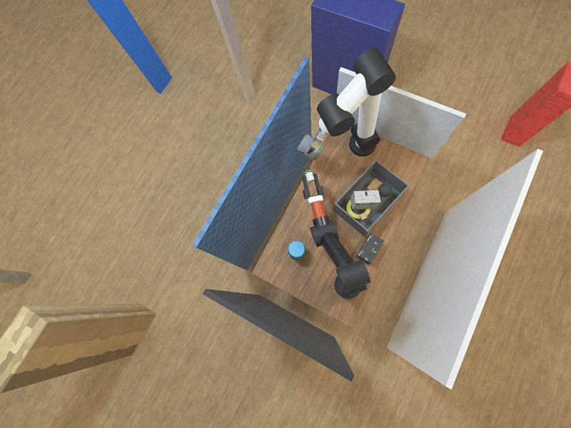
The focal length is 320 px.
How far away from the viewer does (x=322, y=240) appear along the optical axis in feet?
4.44

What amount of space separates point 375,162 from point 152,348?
1838 millimetres

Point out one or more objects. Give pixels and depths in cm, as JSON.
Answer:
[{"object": "jar", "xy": [306, 147], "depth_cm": 143.8}, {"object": "box", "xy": [370, 249], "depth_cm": 147.4}, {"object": "ball", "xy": [385, 190], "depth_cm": 148.5}]

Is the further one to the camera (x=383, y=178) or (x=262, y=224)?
(x=262, y=224)

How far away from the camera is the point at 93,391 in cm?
207.5

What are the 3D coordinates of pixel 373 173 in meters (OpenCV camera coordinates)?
(0.457, -0.209, 1.647)

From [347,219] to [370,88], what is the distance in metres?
0.64

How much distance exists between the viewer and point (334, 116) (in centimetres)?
116.2

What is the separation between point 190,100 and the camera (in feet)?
8.54

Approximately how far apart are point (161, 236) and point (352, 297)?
1.50m

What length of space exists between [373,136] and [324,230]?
54.2 centimetres

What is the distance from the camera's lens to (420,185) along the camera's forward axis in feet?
7.34

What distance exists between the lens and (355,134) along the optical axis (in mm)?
1586

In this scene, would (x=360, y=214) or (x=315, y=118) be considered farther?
(x=315, y=118)

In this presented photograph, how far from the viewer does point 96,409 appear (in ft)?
6.71

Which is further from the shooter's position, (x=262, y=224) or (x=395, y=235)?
(x=395, y=235)

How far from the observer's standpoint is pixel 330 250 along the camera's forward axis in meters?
1.30

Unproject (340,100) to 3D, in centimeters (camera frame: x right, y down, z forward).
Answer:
(20.0, -41.4, 116.3)
